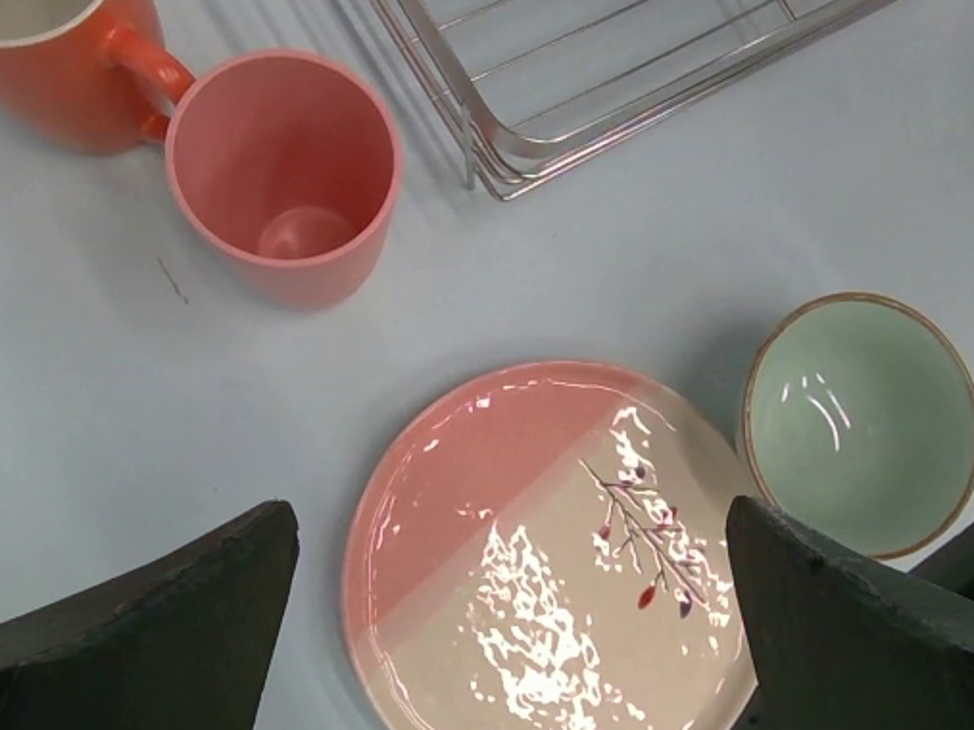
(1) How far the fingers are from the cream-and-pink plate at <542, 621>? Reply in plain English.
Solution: About 0.212 metres straight-line.
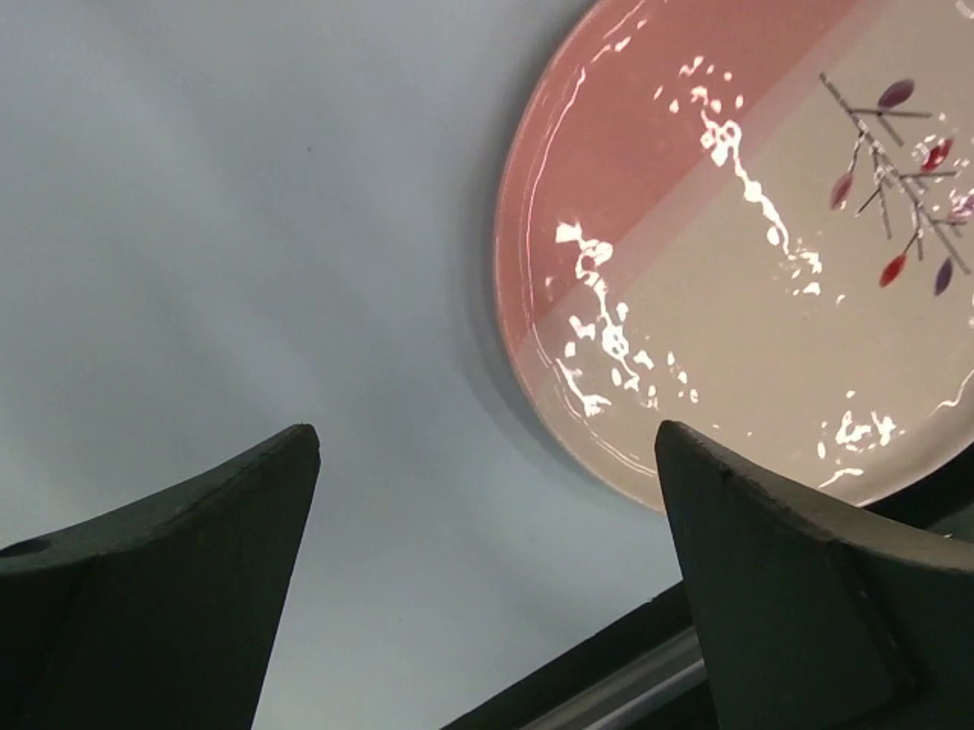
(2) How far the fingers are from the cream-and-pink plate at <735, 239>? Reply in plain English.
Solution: About 0.119 metres straight-line.
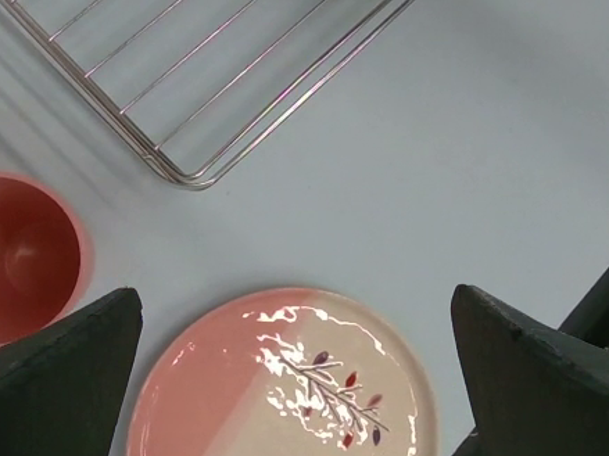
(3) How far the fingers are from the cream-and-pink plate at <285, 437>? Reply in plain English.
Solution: About 0.236 metres straight-line.
